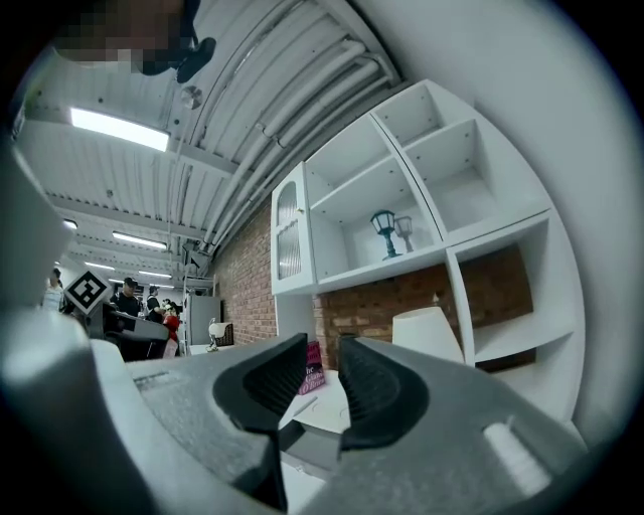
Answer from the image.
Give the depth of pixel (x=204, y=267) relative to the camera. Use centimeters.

approx. 323.3 centimeters

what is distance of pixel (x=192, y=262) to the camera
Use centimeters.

approx. 287.4 centimeters

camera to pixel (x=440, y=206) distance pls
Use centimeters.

approx. 49.2 centimeters

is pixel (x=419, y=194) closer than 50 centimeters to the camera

yep

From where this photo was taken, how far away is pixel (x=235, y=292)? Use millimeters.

approx. 1926 millimeters

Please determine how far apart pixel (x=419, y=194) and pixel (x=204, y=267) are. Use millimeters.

approx. 4327 millimeters

